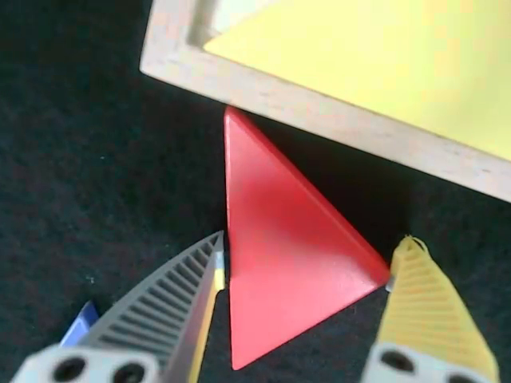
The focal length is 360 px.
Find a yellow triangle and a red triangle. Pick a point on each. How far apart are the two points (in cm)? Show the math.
Yellow triangle: pixel (423, 63), depth ≈ 8.5 cm
Red triangle: pixel (302, 265), depth ≈ 10.5 cm
Offset in the image plane ≈ 5.7 cm
Depth offset = 10.5 - 8.5 = 2.0 cm
Straight-line distance = sqrt(offset in the image plane^2 + depth offset^2) = sqrt(5.7^2 + 2.0^2) = 6.0 cm
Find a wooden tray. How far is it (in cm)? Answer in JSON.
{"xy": [181, 24], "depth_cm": 8.5}
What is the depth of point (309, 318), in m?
0.112
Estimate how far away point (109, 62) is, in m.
0.095
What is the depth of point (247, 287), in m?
0.111
